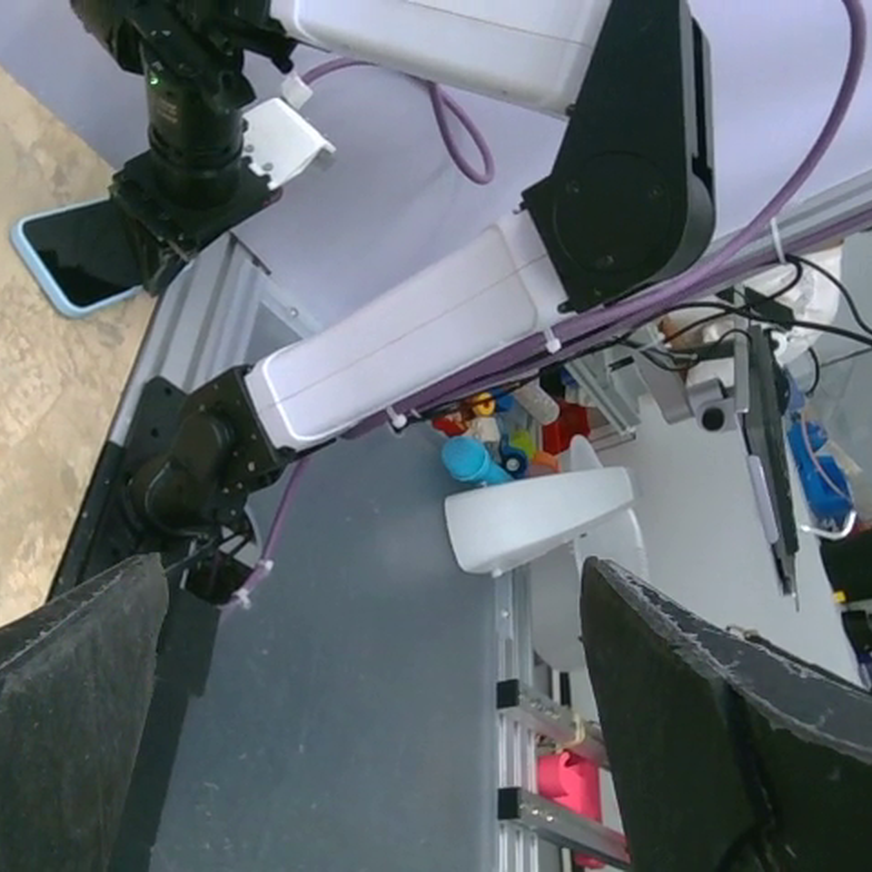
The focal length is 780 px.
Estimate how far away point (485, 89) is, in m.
0.375
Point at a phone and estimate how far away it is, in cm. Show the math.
Location: (71, 240)
Opposite edges: (59, 209), (99, 309)
Apparent size = √((99 − 59)² + (309 − 209)²) = 108 px
Physical size ≈ 7.8 cm
Distance from the camera = focal length × physical size ÷ apparent size = 780 × 7.8 ÷ 108 = 56.3 cm
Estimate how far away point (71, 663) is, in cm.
10.5
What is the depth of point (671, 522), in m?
2.543
